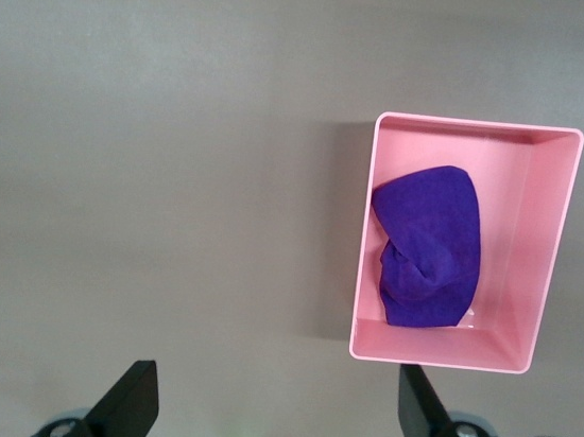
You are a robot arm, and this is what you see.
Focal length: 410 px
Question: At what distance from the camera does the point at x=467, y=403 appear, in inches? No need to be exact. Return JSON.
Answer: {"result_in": 26}

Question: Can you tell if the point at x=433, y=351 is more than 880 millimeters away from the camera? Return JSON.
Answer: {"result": false}

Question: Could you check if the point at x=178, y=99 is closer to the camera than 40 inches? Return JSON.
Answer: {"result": true}

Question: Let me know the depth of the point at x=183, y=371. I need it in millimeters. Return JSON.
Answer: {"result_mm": 690}

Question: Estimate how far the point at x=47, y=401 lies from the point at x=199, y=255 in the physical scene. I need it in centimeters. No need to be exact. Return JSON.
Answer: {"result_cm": 40}

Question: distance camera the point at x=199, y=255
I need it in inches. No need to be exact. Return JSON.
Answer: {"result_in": 25}

